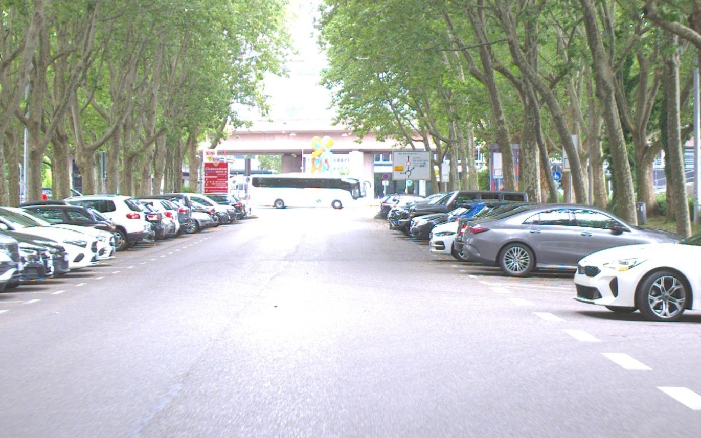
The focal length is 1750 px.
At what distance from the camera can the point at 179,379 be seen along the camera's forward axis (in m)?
14.4

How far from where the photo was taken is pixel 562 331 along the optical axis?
20.1m

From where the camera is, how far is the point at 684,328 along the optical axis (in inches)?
841

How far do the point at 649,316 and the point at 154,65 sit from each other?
181 feet

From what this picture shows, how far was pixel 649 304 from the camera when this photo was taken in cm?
2184

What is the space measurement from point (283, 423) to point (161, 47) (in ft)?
216

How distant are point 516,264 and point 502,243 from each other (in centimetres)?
48

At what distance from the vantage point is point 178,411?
40.4 feet

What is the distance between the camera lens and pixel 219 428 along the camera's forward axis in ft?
37.3

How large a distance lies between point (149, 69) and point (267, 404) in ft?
212

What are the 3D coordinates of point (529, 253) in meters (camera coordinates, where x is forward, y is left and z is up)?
(33.38, -3.42, -0.65)

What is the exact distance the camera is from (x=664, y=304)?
21816 millimetres

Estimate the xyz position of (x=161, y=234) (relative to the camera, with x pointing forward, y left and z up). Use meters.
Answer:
(51.54, 5.55, -0.45)

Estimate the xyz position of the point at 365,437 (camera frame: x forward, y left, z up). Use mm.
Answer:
(11102, -97, -1378)

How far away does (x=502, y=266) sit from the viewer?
33569mm

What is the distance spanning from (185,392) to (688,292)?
33.4 feet

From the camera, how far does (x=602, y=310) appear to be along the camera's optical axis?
24.2 metres
